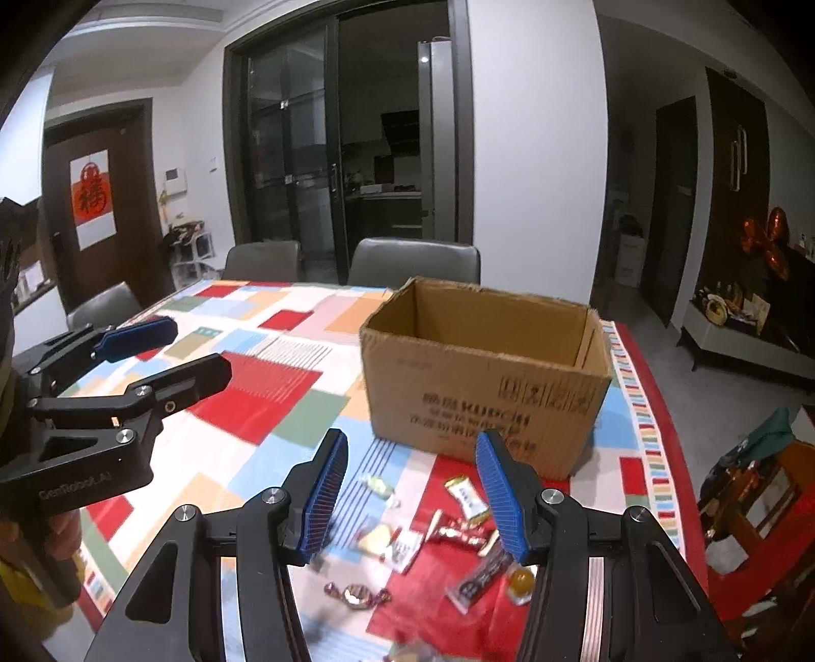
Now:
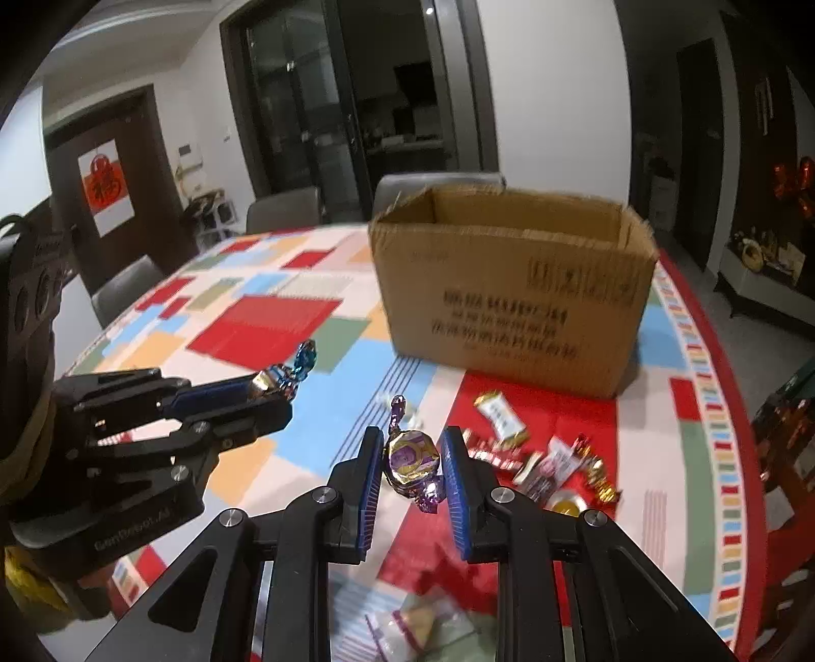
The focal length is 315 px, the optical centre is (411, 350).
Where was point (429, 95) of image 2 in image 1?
[411, 146]
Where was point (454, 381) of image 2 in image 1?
[427, 464]
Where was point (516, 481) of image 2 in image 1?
[481, 554]
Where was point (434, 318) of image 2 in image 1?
[413, 413]
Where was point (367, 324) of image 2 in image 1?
[346, 401]
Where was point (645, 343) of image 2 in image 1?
[600, 427]
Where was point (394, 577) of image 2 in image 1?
[380, 629]
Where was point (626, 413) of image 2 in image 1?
[578, 492]
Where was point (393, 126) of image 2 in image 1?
[373, 172]
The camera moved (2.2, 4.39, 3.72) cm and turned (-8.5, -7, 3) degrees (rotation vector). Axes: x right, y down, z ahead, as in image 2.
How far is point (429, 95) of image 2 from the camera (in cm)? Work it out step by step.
In image 1: (411, 146)
Lens distortion: too large to triangulate
Estimated depth ≈ 275.1 cm
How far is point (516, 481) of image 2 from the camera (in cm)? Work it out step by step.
In image 1: (481, 554)
Lens distortion: too large to triangulate
Estimated depth ≈ 20.4 cm
